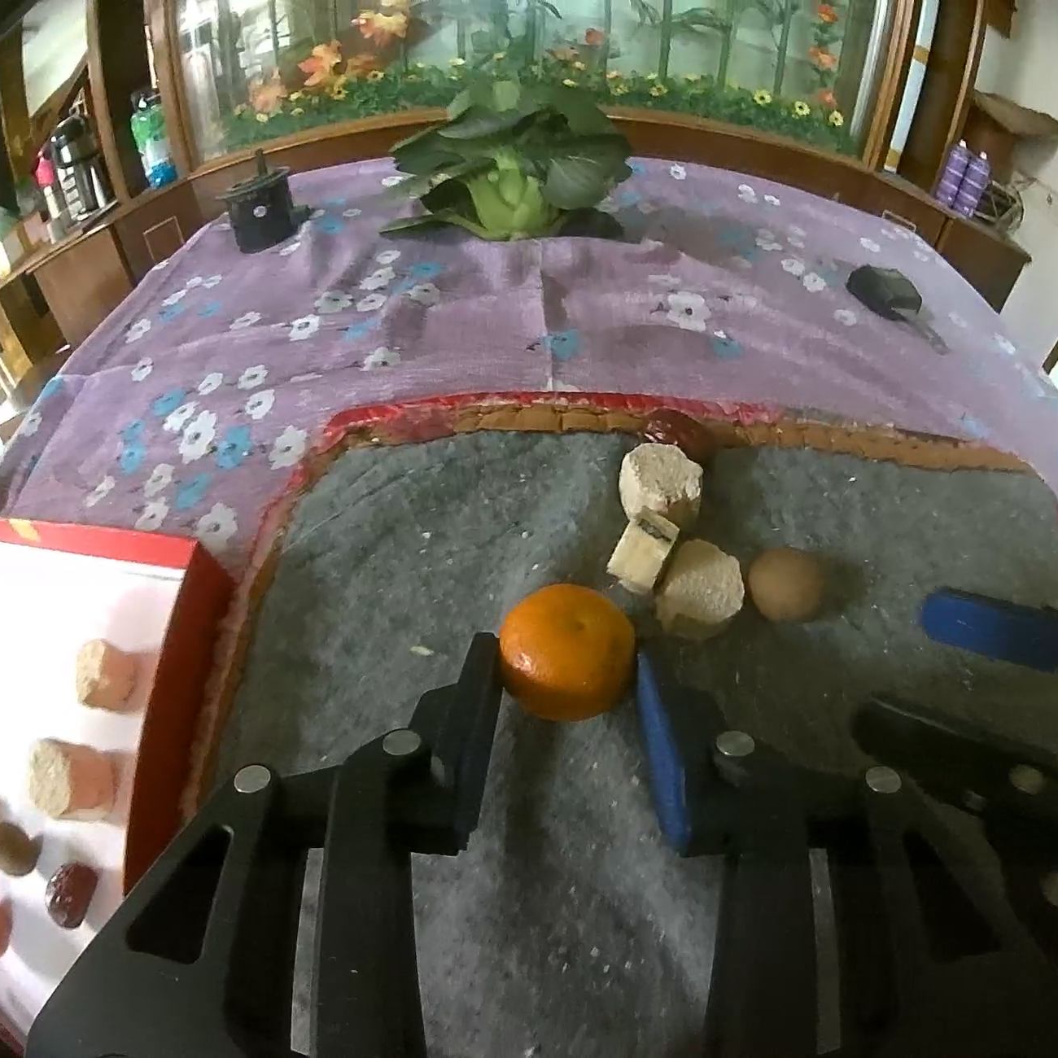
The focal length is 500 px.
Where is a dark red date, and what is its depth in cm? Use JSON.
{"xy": [677, 432], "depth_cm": 16.9}
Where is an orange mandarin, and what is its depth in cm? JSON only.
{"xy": [566, 651], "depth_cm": 10.7}
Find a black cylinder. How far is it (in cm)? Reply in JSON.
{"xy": [261, 207], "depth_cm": 29.1}
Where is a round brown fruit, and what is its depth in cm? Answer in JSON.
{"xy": [787, 582], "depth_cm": 13.7}
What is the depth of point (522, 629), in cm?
11.1
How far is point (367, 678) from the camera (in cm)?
13.2
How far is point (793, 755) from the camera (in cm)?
12.5
